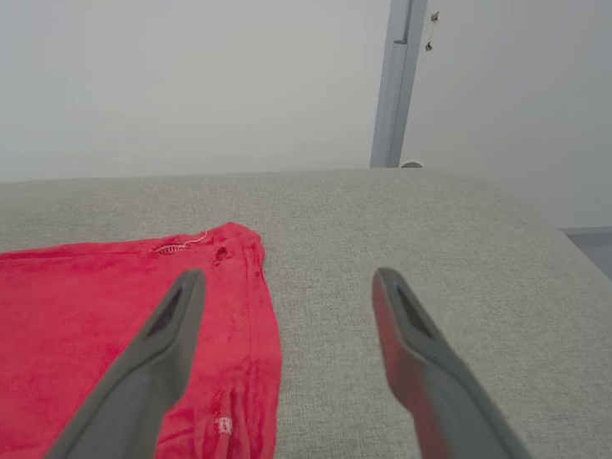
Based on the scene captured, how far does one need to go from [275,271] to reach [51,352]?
0.466 ft

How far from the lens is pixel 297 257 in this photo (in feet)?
0.972

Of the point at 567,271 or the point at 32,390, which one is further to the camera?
the point at 567,271

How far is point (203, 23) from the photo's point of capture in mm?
500

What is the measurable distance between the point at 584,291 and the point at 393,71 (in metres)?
0.403

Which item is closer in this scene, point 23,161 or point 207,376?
point 207,376

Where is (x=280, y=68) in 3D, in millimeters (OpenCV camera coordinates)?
(-35, -218, 552)

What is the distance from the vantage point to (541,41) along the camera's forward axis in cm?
59.5

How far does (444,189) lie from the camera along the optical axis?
0.374 metres

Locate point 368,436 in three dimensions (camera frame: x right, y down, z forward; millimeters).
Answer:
(29, 99, 204)

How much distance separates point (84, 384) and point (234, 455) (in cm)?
9.0

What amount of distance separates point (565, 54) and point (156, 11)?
1.895ft

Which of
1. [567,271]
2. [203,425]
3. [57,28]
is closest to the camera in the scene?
[203,425]

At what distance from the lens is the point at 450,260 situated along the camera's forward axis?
0.298m

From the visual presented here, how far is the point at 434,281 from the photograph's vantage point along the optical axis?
11.11 inches

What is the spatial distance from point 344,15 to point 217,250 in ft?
1.274

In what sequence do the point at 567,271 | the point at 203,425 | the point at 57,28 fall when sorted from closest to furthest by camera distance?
1. the point at 203,425
2. the point at 567,271
3. the point at 57,28

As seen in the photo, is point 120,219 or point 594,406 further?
point 120,219

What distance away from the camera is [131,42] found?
498 millimetres

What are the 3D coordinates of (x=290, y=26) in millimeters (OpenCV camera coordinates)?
(-21, -261, 521)

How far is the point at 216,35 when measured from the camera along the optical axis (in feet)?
1.678

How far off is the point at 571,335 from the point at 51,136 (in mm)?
622

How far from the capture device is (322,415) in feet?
0.689
